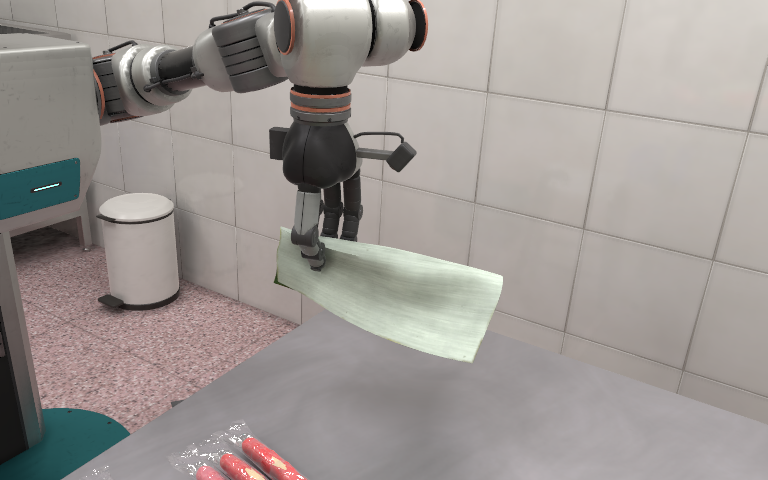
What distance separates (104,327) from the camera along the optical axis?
2.237 metres

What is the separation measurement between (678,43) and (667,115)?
0.156 meters

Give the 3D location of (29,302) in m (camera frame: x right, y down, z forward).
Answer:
(-1.292, 0.228, 2.367)

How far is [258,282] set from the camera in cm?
236.5

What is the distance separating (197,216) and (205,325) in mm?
423

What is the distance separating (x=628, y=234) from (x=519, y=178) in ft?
1.002

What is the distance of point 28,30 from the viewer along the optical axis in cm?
252.4

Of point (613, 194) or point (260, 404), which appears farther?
point (613, 194)

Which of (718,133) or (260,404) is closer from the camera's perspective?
(260,404)

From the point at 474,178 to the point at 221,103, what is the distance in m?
0.945

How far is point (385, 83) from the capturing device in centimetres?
182.9

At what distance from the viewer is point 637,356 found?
66.07 inches

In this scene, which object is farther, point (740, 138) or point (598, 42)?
point (598, 42)

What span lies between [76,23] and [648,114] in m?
2.096

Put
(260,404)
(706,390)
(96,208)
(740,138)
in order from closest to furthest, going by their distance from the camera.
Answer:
(260,404) → (740,138) → (706,390) → (96,208)

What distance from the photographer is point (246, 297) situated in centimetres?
242.6

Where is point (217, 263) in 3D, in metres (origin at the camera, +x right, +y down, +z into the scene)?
(-0.629, 0.089, 2.455)

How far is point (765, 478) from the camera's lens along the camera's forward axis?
2.098 feet

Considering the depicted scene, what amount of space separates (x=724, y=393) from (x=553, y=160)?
706 mm

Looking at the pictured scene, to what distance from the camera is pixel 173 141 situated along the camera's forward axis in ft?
7.801

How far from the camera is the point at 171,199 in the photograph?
248.5cm

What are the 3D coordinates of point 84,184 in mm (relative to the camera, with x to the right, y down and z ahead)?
(-496, -92, 1076)

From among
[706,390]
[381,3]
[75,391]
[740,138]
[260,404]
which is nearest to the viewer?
[381,3]
